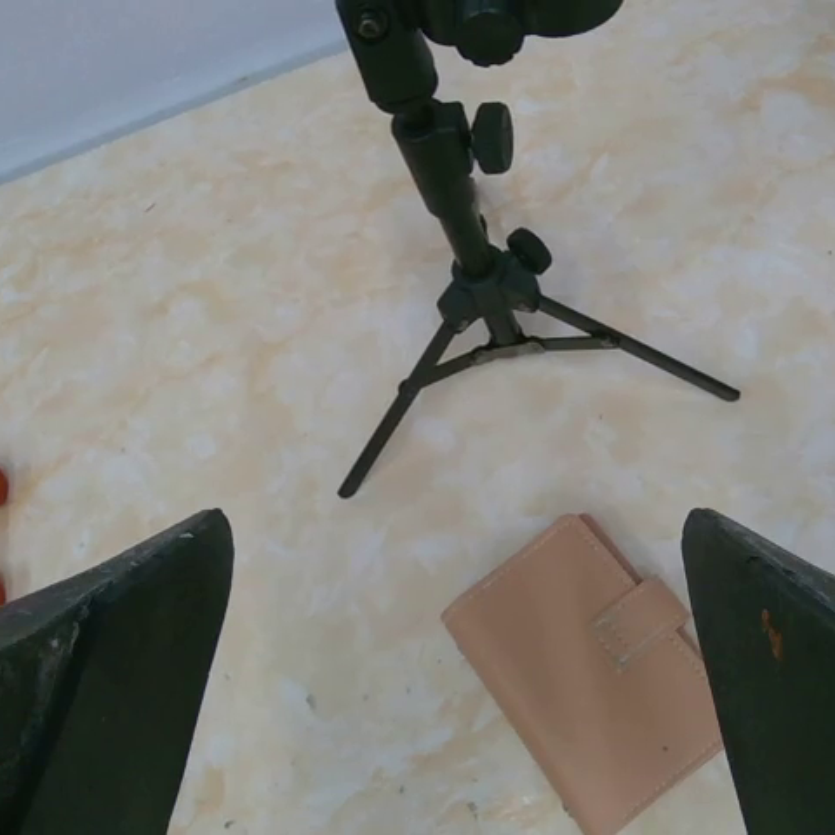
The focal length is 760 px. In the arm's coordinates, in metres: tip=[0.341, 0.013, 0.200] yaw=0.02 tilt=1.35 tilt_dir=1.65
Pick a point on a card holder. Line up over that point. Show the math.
Card holder: at (601, 688)
Where the gripper would land: (576, 665)
Gap right in the image ~ 0.009 m
Gap up in the image ~ -0.009 m
Image right, in the arm's axes = (cos(yaw), sin(yaw)) = (cos(0.02), sin(0.02)) = (1.000, 0.020)
Image up, in the arm's axes = (-sin(yaw), cos(yaw)) = (-0.020, 1.000)
Move = gap right * image right + gap up * image up = 0.009 * (1.000, 0.020) + (-0.009) * (-0.020, 1.000) = (0.009, -0.009) m
Target = tip + move = (0.341, 0.013) + (0.009, -0.009) = (0.350, 0.004) m
Length of the move = sqrt(0.009**2 + (-0.009)**2) = 0.013 m
Lined up before moving (within 0.02 m)? 0.013 < 0.02, so yes
